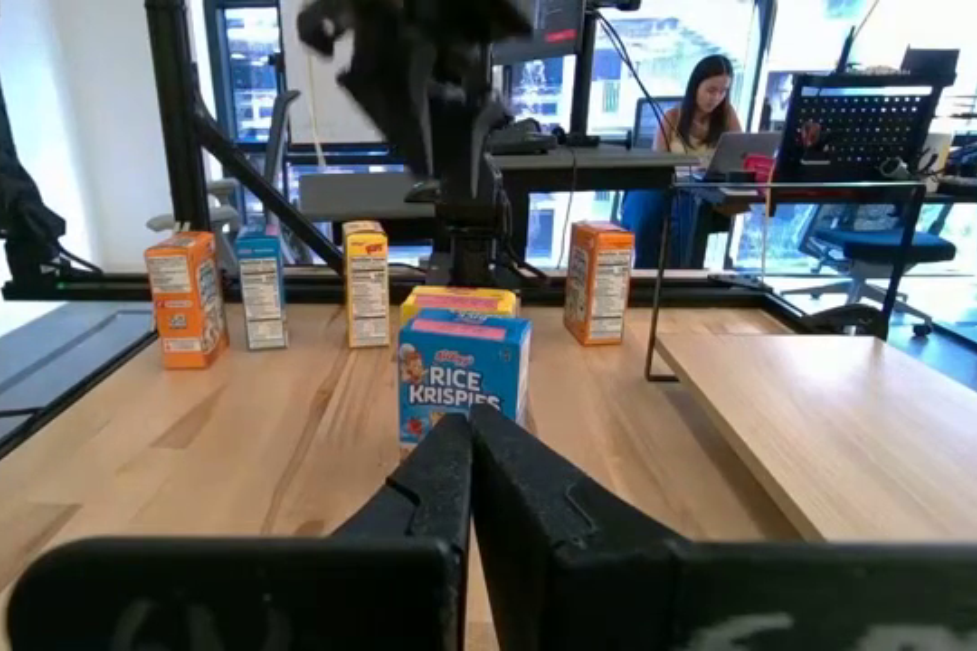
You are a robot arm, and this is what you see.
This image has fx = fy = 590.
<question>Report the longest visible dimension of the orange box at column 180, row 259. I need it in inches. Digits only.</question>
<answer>5.2</answer>
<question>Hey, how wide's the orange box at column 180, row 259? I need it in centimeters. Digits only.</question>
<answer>7.1</answer>
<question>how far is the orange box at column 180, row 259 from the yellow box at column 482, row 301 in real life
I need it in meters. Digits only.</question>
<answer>0.309</answer>
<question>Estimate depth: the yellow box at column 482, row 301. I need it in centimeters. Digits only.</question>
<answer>39.2</answer>
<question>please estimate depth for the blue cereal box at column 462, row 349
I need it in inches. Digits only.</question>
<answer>13.3</answer>
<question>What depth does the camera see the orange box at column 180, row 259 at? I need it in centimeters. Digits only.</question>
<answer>54.5</answer>
